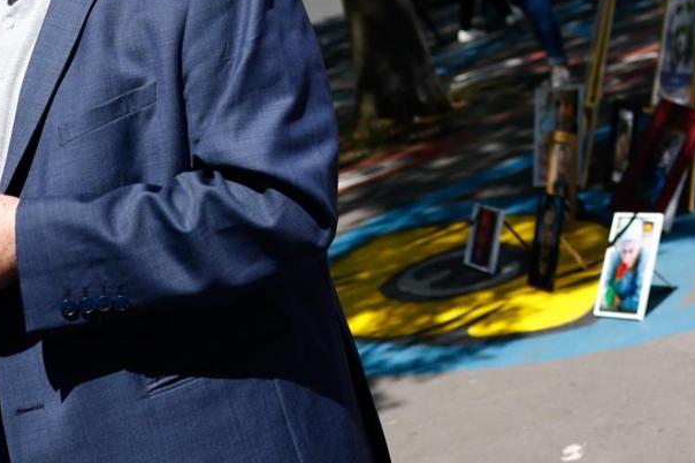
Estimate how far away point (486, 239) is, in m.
7.703
